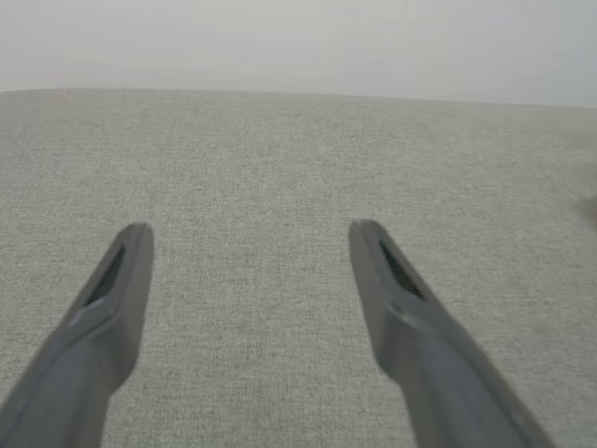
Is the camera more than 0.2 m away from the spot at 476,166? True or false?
True
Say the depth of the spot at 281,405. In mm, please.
216 mm
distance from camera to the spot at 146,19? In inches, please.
21.1 in
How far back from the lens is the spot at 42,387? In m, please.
0.066 m
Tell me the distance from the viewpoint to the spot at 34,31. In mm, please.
529 mm
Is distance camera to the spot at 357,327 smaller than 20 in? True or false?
True
